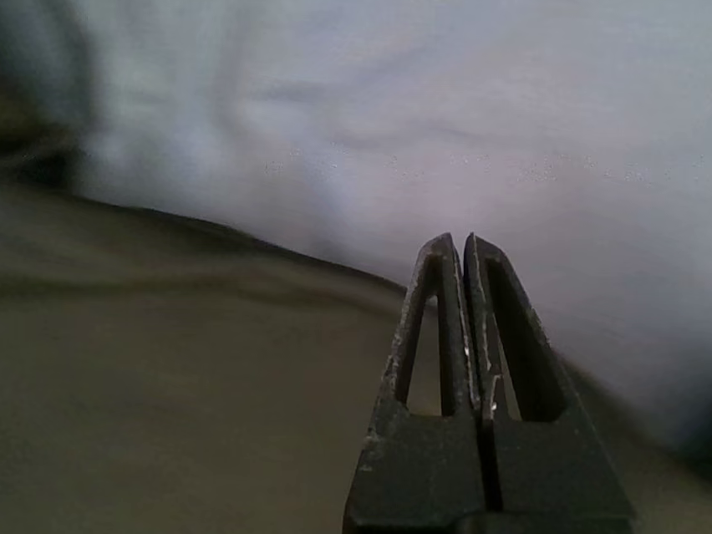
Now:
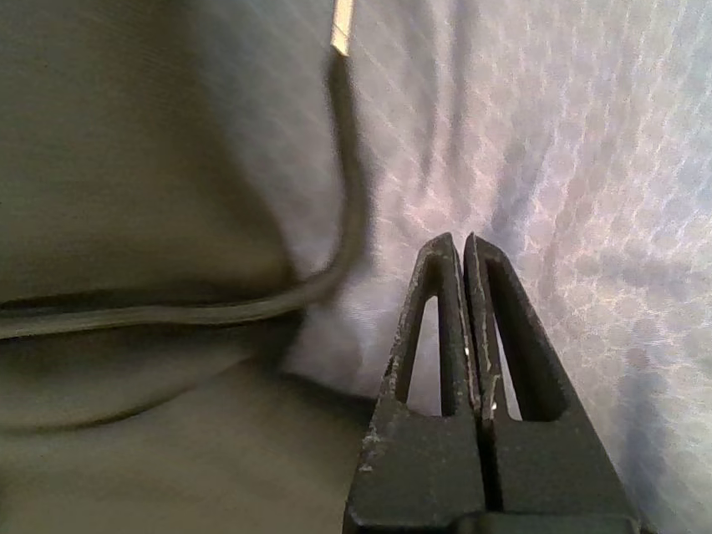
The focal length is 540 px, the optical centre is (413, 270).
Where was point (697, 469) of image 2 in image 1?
[359, 229]
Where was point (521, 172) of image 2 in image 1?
[197, 50]
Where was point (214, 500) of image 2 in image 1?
[33, 301]
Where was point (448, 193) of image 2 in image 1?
[155, 74]
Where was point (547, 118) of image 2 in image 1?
[206, 10]
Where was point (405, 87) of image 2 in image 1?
[111, 7]
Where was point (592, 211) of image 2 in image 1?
[250, 67]
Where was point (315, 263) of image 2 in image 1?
[76, 137]
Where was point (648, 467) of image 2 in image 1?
[328, 234]
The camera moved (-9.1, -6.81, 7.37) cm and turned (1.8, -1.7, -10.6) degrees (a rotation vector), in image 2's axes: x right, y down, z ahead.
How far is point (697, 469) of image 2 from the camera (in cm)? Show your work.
Match in image 1: (359, 229)
Lens distortion: small
Without the rotation = (359, 229) rotated by (-1.8, 1.7, 10.6) degrees = (382, 238)
Parallax in x = 382 - 697 = -315 px
Pixels from centre = 382 - 413 = -31 px
Depth = (focal length · move right - pixels from centre · move ahead) / parallax = (540 · (-9.1) - (-31) · 7.37) / (-315) = (-4914 - (-228.47)) / (-315) = -4685.53 / (-315) = 14.9 cm
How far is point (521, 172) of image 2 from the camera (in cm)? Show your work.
Match in image 1: (197, 50)
Lens distortion: small
Without the rotation = (197, 50) rotated by (-1.8, 1.7, 10.6) degrees = (259, 38)
Parallax in x = 259 - 521 = -262 px
Pixels from centre = 259 - 413 = -154 px
Depth = (focal length · move right - pixels from centre · move ahead) / parallax = (540 · (-9.1) - (-154) · 7.37) / (-262) = (-4914 - (-1134.98)) / (-262) = -3779.02 / (-262) = 14.4 cm
